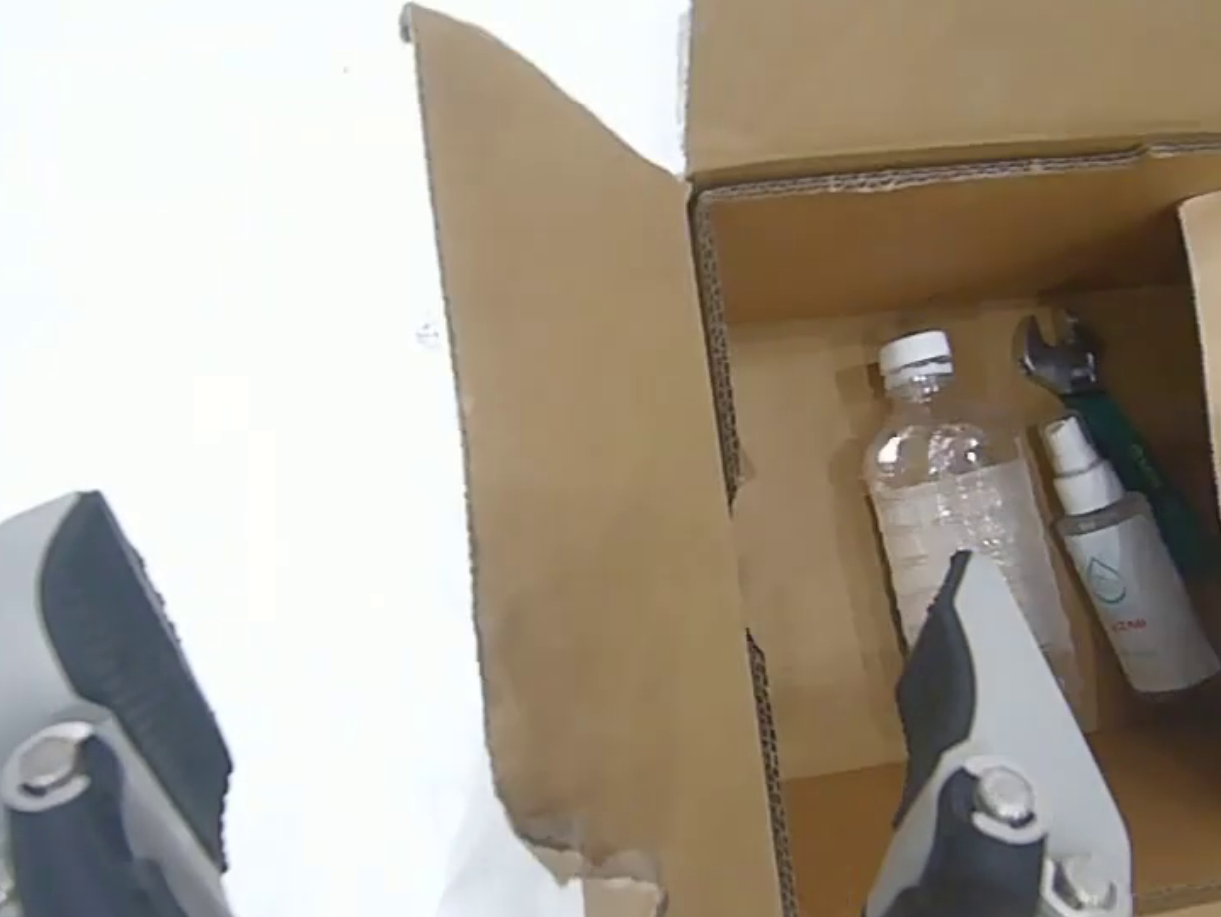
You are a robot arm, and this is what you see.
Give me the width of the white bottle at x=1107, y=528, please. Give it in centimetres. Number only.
3.7
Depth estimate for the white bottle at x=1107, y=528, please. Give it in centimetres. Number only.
36.1
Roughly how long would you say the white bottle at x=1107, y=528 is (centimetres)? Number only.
13.5
